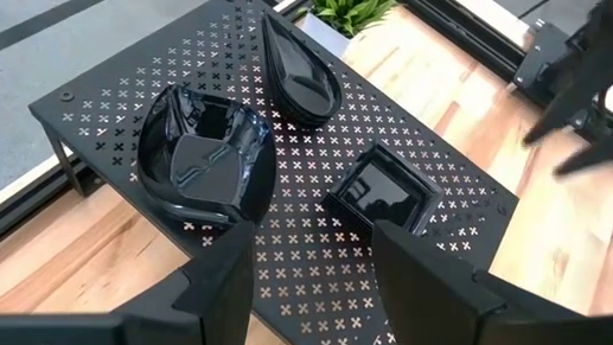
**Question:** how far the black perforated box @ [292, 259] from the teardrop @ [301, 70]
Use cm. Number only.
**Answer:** 13.9

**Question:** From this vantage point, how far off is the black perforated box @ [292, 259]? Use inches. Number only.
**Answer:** 9.9

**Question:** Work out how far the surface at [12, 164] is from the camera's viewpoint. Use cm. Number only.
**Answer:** 111.8

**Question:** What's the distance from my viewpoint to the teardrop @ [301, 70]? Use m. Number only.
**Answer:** 0.290

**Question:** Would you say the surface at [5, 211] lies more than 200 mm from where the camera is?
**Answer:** Yep

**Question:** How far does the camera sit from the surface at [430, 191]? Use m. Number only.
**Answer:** 0.279

